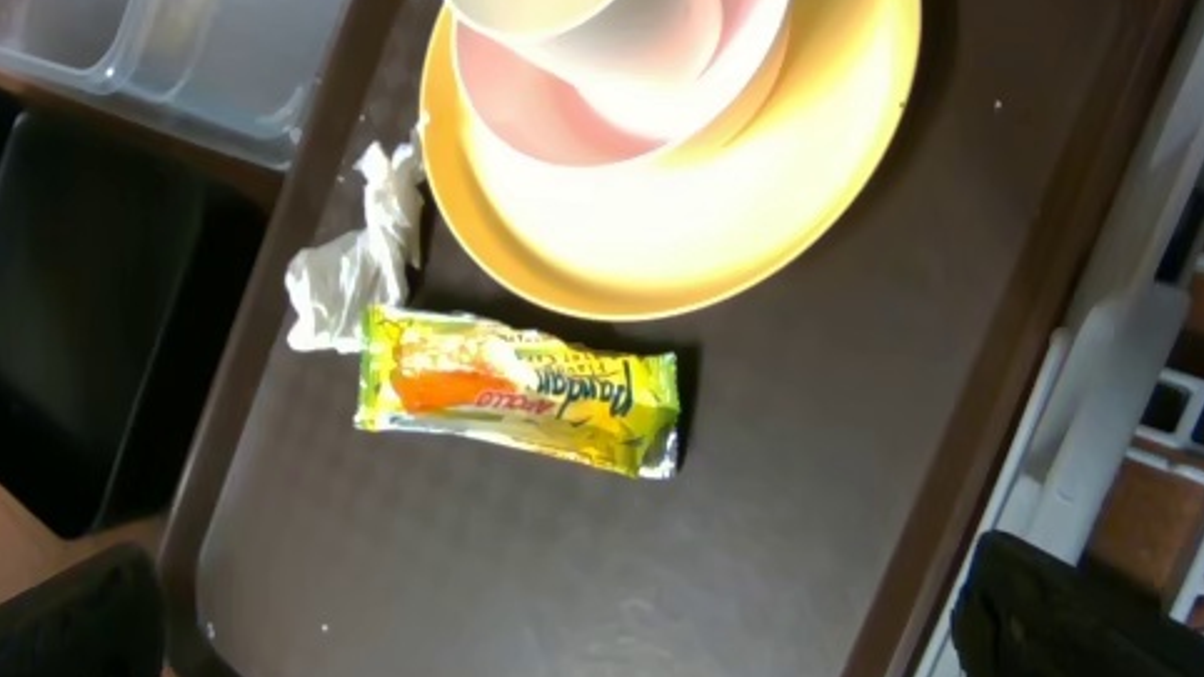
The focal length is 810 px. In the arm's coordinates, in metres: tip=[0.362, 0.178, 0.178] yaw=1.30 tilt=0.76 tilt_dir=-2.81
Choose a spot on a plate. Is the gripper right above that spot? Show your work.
Plate: at (635, 241)
Spot straight below the gripper: (825, 518)
Error right in the picture: about -0.061 m
Error up in the picture: about 0.095 m
Picture right, in the arm's axes = (cos(yaw), sin(yaw)) = (cos(1.30), sin(1.30)) = (0.267, 0.964)
Picture up, in the arm's axes = (-sin(yaw), cos(yaw)) = (-0.964, 0.267)
Move = error right * picture right + error up * picture up = -0.061 * (0.267, 0.964) + 0.095 * (-0.964, 0.267) = (-0.108, -0.033) m
Target = tip + move = (0.362, 0.178) + (-0.108, -0.033) = (0.254, 0.145) m
Distance to move = sqrt((-0.108)^2 + (-0.033)^2) = 0.113 m
Lined up (within 0.02 m)? 0.113 >= 0.02, so no
